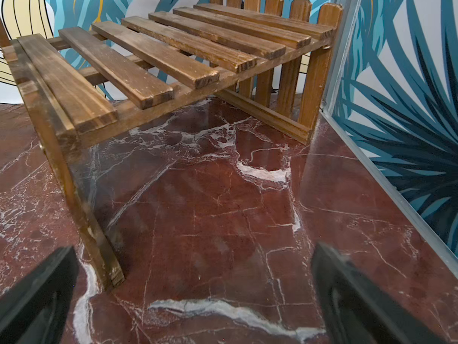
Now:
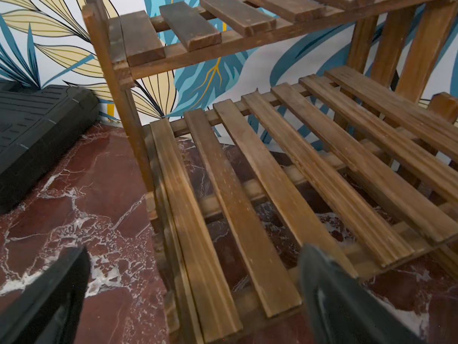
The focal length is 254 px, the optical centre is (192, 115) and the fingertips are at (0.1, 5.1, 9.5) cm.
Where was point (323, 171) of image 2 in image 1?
[191, 39]
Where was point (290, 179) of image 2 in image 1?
[164, 45]
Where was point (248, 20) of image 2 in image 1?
out of view
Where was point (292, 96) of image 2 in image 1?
[167, 15]
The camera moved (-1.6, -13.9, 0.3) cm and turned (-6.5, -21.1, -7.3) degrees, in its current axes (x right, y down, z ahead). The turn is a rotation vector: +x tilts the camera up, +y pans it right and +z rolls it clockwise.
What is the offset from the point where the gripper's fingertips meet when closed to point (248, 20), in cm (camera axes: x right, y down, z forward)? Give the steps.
Same point in image 1: out of view, so can't triangulate
Estimated depth ≈ 18.1 cm
Right of the camera ≈ 4.0 cm
Down from the camera ≈ -6.3 cm
Offset = (right, down, depth) - fingertips = (4.0, -6.3, 18.1) - (0.1, 5.1, 9.5) = (3.9, -11.4, 8.6) cm
Would the fingertips close on that exact spot? no
